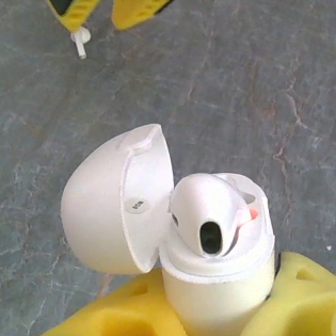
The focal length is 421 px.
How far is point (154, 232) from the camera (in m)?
0.08
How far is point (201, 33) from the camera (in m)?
0.42
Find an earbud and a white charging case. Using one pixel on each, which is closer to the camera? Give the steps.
Earbud: pixel (79, 44), depth: about 36.3 cm
White charging case: pixel (216, 286), depth: about 6.6 cm
Comparison: 6.6 < 36.3
Closer: white charging case
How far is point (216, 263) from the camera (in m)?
0.07
